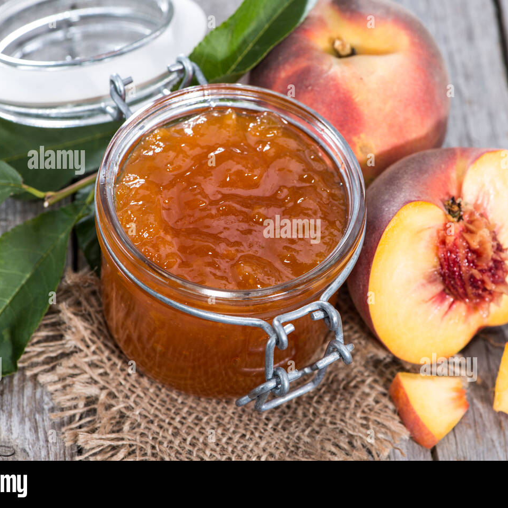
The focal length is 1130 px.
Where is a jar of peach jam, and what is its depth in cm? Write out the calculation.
Position in the image: (216, 305)
Endpoints: (208, 84), (241, 404)
Apparent size = sqrt((241 - 208)**2 + (404 - 84)**2) = 322 px
Real size ~ 11.0 cm
Depth = focal length * real size / apparent size = 1130 * 11.0 / 322 = 38.6 cm
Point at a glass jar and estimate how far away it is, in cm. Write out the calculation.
Position in the image: (167, 294)
Endpoints: (195, 393), (250, 87)
Apparent size = sqrt((250 - 195)**2 + (393 - 87)**2) = 311 px
Real size ~ 10.7 cm
Depth = focal length * real size / apparent size = 1130 * 10.7 / 311 = 38.9 cm
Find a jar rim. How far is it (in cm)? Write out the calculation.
Position in the image: (244, 101)
Endpoints: (103, 157), (362, 201)
Apparent size = sqrt((362 - 103)**2 + (201 - 157)**2) = 263 px
Real size ~ 9.2 cm
Depth = focal length * real size / apparent size = 1130 * 9.2 / 263 = 39.5 cm
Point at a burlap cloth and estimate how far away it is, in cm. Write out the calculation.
Position in the image: (201, 421)
Endpoints: (25, 371), (406, 429)
Apparent size = sqrt((406 - 25)**2 + (429 - 371)**2) = 385 px
Real size ~ 14.0 cm
Depth = focal length * real size / apparent size = 1130 * 14.0 / 385 = 41.1 cm
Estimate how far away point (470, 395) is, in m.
0.429
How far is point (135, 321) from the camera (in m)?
0.393
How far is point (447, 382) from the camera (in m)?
0.418
